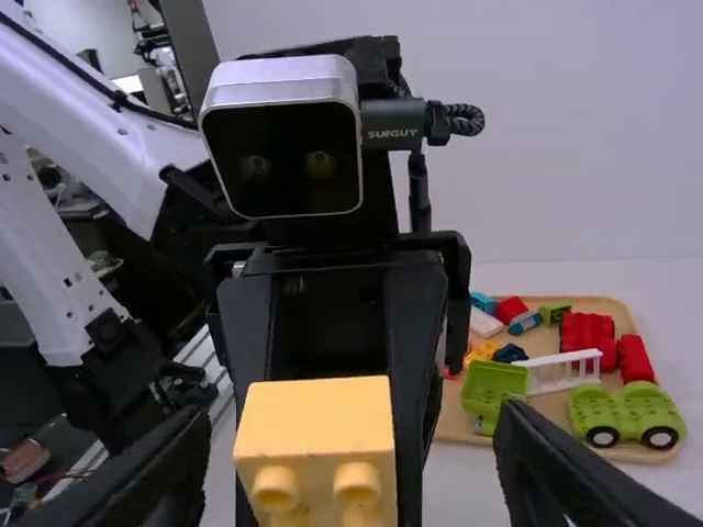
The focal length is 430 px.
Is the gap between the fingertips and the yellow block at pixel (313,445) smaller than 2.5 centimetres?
yes

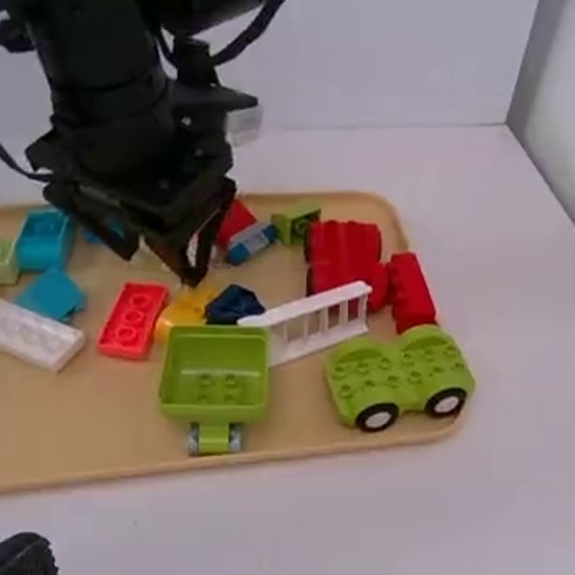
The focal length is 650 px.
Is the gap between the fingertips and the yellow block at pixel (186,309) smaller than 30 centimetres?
no

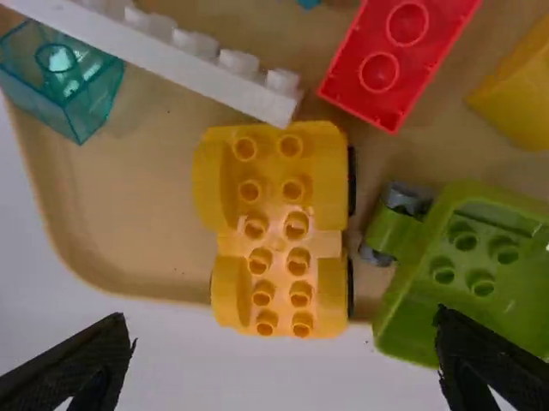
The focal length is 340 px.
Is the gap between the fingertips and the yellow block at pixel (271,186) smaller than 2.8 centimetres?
no

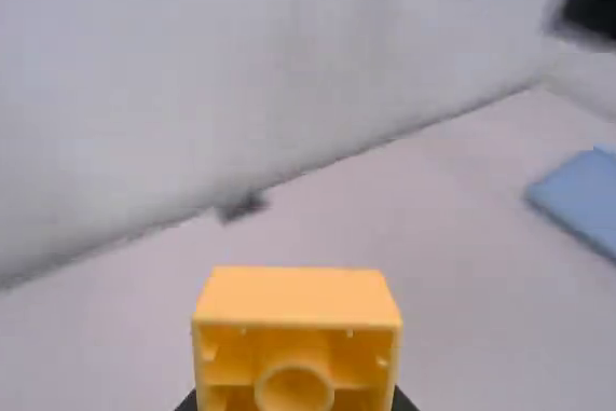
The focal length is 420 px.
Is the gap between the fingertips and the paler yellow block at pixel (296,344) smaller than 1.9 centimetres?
no

